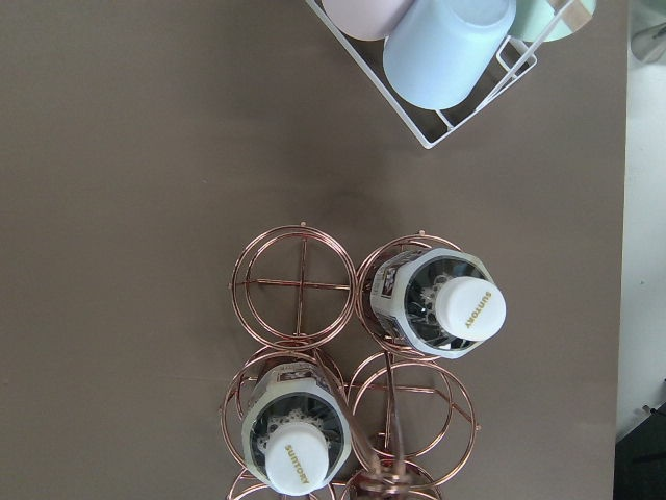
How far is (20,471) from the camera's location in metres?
0.436

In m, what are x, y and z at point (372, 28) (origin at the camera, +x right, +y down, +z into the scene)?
(0.026, -0.150, 0.323)

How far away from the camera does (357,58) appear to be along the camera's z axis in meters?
0.458

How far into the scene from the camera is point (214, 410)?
444 mm

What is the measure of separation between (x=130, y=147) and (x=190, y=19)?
0.136 meters

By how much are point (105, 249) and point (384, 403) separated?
29.5 cm

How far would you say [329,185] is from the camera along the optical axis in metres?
0.458

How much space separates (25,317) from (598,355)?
534 millimetres

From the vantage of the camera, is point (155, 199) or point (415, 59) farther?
point (155, 199)

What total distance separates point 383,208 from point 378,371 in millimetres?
151

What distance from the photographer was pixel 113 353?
44.5 centimetres

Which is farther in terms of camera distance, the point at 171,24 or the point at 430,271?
the point at 171,24

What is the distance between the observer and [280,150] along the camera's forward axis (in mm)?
459

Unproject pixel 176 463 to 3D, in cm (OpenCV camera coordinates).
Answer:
(-14.3, 19.1, 44.0)

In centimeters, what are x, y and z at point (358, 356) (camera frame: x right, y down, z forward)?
(2.3, 9.6, 44.9)

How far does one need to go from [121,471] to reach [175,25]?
41.9cm

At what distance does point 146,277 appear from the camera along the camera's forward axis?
1.474 ft

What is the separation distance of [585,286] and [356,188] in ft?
0.772

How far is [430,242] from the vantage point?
45.4cm

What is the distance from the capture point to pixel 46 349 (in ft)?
1.454
